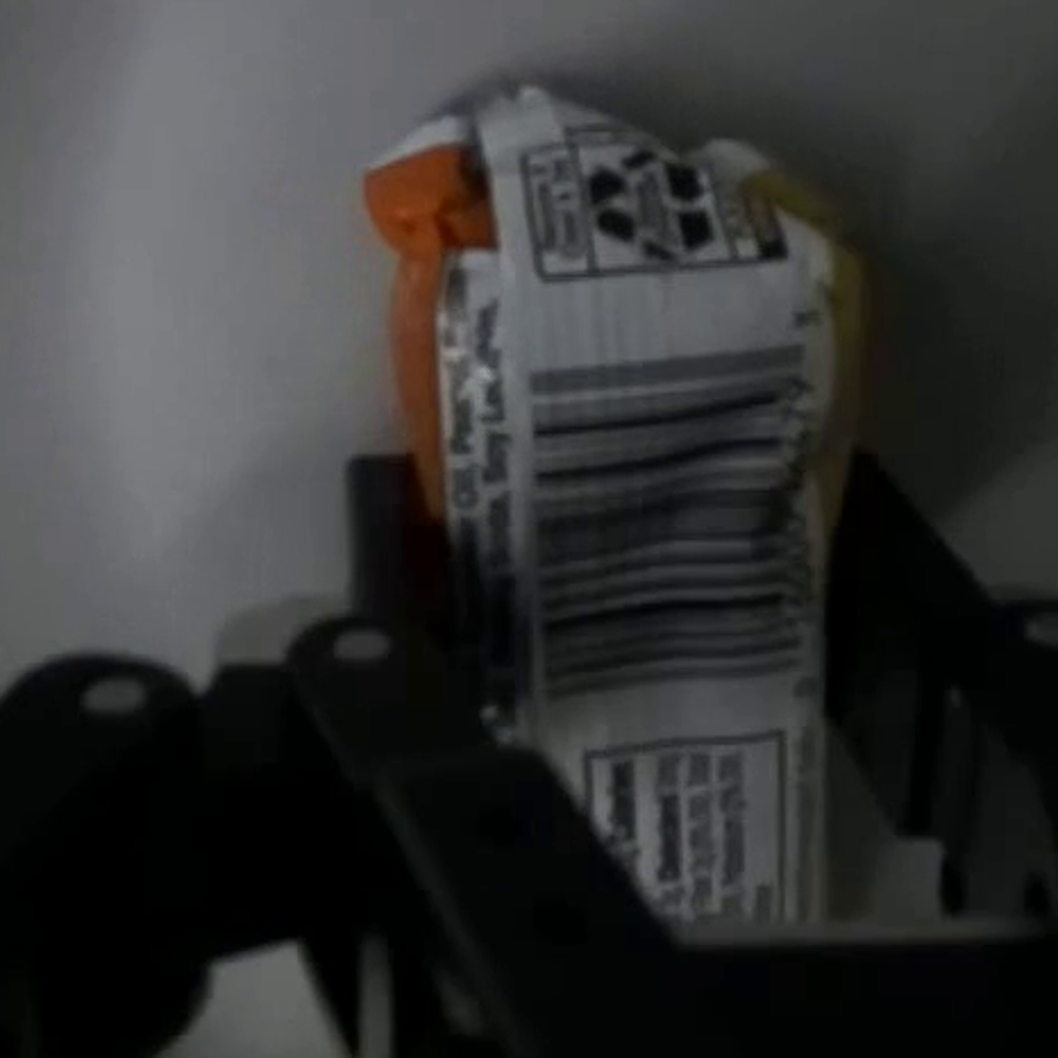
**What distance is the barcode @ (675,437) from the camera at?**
Roughly 14.6 centimetres

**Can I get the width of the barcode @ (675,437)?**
Roughly 2.3 centimetres

